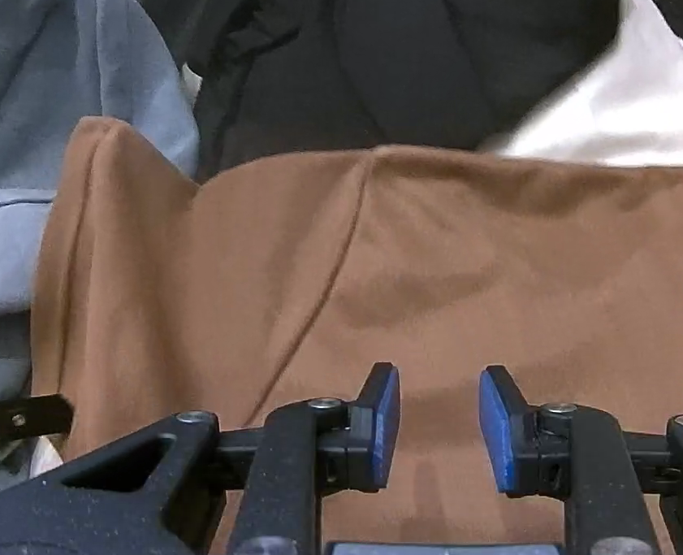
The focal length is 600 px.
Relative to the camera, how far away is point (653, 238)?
214 millimetres

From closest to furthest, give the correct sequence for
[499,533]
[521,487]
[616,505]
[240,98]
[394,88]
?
[616,505] → [521,487] → [499,533] → [394,88] → [240,98]

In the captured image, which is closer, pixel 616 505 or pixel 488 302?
pixel 616 505

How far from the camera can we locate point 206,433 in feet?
0.294

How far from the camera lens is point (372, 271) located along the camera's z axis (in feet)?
0.824

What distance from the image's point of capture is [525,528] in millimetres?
178

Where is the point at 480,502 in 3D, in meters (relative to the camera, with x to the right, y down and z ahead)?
(0.044, 0.076, 0.189)

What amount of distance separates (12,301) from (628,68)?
0.324m

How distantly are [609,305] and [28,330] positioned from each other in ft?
0.921

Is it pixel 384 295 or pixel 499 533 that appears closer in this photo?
pixel 499 533

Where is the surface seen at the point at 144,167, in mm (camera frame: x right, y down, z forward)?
(-107, -56, 307)

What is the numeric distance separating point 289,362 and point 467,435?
0.081 meters

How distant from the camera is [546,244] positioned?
0.237 metres

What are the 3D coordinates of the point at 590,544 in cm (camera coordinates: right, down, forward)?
(2.5, 2.9, 5.6)

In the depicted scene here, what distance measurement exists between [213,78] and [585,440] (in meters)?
0.354

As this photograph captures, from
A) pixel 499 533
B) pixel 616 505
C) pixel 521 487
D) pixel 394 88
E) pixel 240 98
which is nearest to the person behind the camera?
pixel 616 505

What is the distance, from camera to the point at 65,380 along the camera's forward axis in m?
0.275

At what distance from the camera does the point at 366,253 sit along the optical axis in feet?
0.835

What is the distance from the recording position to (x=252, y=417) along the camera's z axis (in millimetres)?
238

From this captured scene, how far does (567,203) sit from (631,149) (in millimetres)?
46

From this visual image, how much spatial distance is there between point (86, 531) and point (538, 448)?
6.9cm

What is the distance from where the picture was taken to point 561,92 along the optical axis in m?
0.256

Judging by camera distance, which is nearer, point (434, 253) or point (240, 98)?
point (434, 253)
